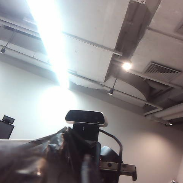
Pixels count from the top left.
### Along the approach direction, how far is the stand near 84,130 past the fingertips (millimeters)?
approximately 171 millimeters

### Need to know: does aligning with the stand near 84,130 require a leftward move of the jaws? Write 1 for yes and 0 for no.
0

